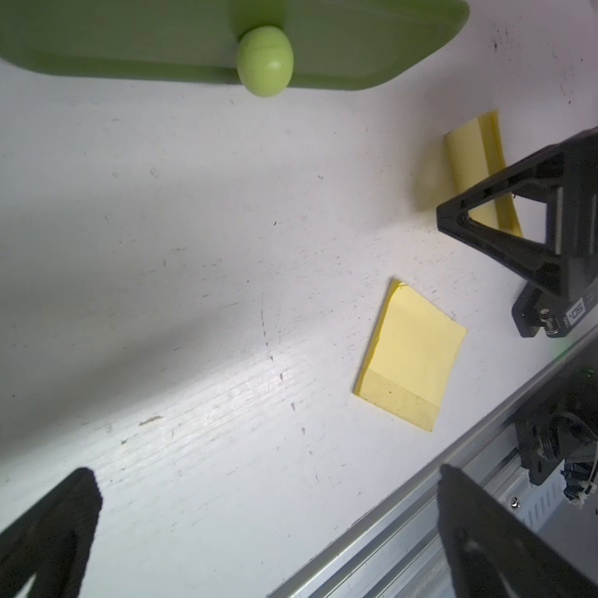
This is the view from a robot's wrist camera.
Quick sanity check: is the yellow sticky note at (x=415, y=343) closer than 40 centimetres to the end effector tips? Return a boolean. True
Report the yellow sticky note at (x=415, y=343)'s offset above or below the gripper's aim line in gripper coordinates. Down by 4.6 centimetres
